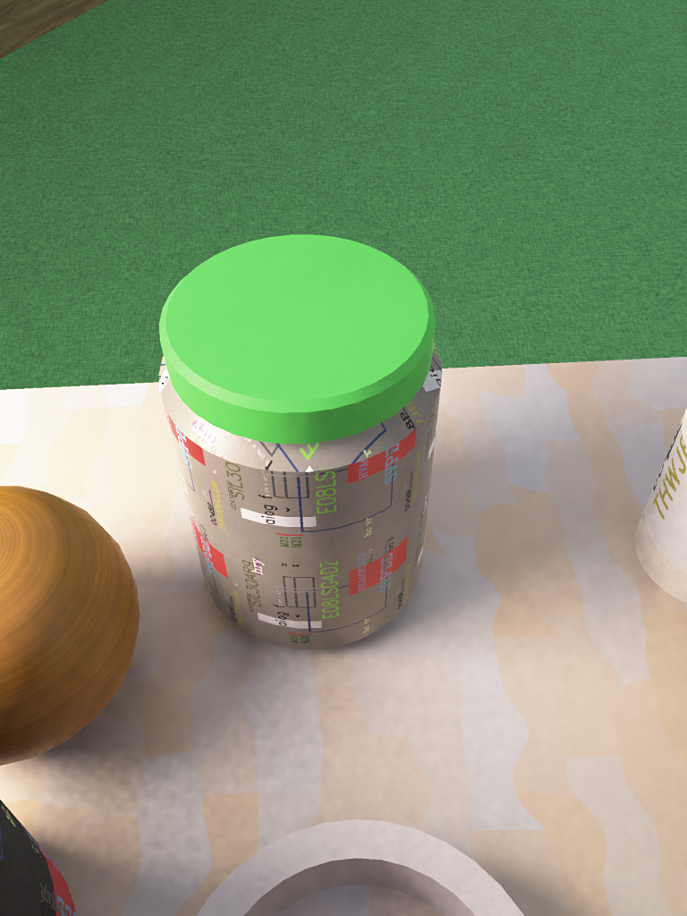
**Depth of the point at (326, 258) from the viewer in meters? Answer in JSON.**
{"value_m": 0.240}

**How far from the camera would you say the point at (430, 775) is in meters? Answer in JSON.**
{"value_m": 0.259}

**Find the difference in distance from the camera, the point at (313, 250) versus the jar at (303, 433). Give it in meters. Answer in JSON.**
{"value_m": 0.035}

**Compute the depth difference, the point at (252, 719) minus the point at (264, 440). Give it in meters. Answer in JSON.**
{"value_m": 0.060}

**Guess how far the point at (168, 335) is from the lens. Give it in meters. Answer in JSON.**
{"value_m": 0.218}

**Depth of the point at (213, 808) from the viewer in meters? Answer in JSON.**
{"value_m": 0.253}

